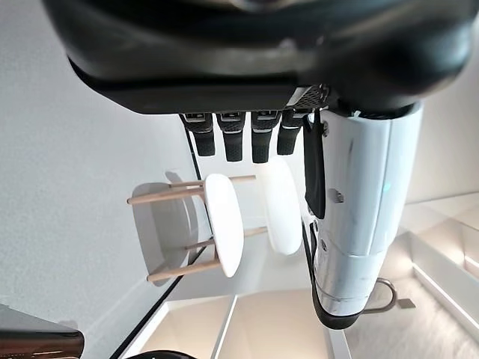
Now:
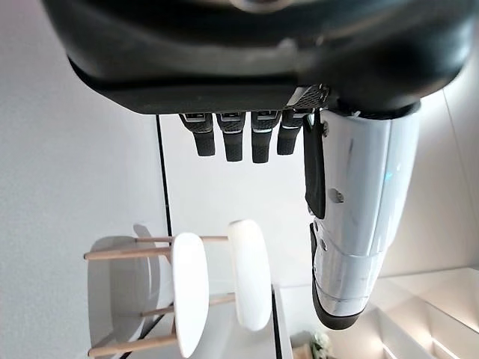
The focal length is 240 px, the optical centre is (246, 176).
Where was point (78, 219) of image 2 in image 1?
[114, 169]
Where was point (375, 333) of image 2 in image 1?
[405, 254]
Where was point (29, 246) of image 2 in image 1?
[77, 195]
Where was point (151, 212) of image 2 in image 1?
[179, 159]
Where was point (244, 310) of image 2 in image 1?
[277, 238]
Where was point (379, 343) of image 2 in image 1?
[408, 262]
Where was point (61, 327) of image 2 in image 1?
[121, 260]
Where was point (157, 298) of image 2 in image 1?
[197, 234]
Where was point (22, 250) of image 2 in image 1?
[72, 198]
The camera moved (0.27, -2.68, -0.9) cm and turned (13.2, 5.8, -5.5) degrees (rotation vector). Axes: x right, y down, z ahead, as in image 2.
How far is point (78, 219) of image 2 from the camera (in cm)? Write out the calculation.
Match in image 1: (114, 169)
Lens distortion: small
With the camera's turn undone = (114, 169) rotated by (-13.2, -5.8, 5.5) degrees = (77, 211)
Disparity in y = 211 - 219 = -8 px, too small to triangulate
Estimated depth ≈ 80.0 cm
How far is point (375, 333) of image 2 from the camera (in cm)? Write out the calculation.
Match in image 1: (405, 254)
Lens distortion: small
With the camera's turn undone = (405, 254) rotated by (-13.2, -5.8, 5.5) degrees = (377, 329)
Disparity in y = 329 - 333 = -4 px, too small to triangulate
Estimated depth ≈ 126.7 cm
